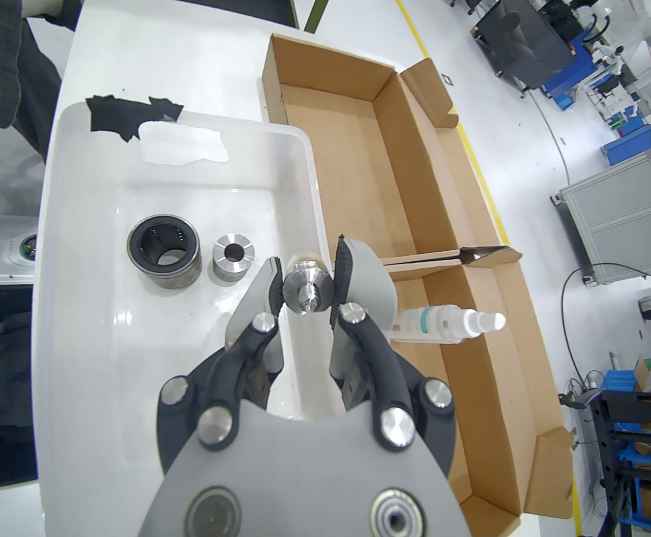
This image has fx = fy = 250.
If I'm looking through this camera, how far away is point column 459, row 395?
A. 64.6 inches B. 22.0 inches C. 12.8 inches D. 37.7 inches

C

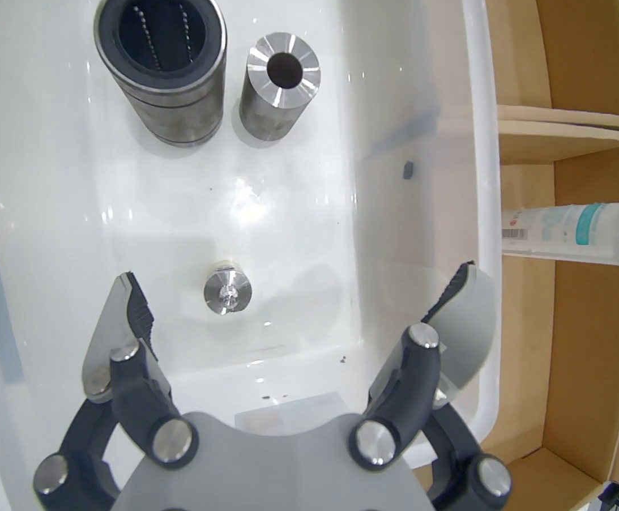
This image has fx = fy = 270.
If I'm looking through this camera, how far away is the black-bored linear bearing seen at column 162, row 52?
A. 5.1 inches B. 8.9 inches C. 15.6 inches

A

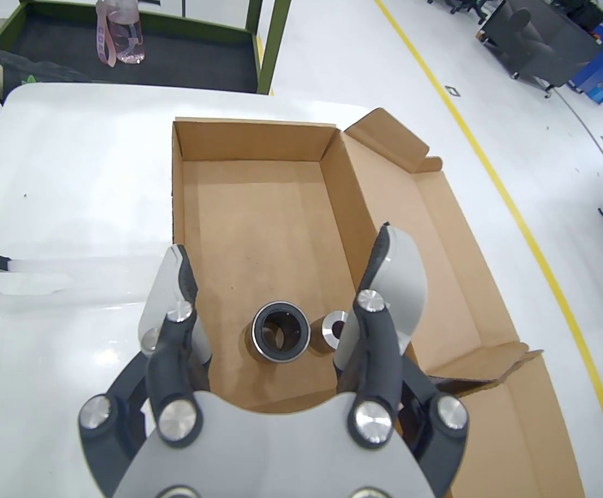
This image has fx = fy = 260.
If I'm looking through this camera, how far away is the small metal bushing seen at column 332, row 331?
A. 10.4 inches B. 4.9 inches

A

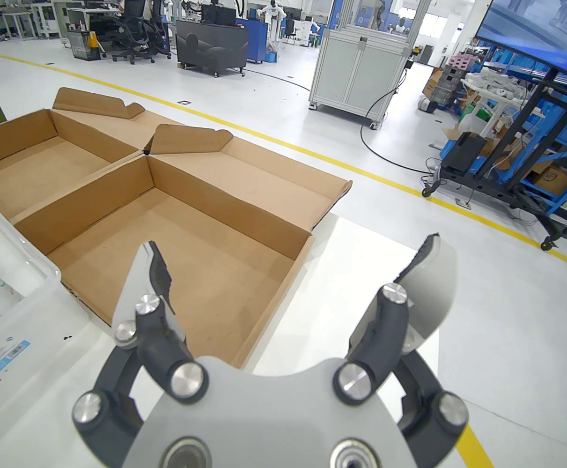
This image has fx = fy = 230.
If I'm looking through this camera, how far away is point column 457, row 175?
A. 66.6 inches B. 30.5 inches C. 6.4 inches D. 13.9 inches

A

